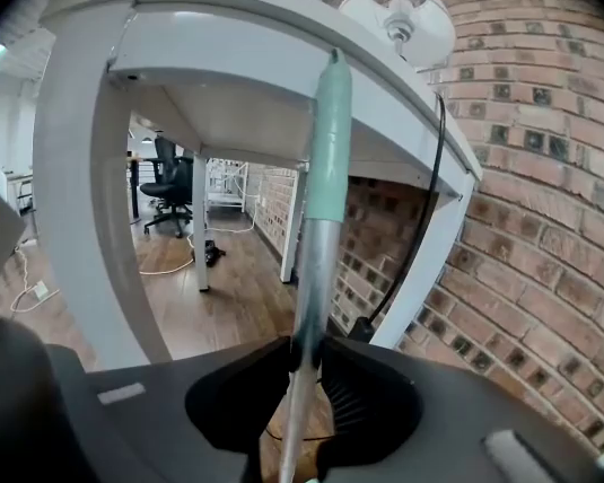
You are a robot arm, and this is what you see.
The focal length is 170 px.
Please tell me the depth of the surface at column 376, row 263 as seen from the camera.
About 53.5 centimeters

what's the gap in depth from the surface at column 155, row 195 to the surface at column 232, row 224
About 80.2 centimeters

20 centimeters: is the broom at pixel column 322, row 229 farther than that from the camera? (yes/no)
No

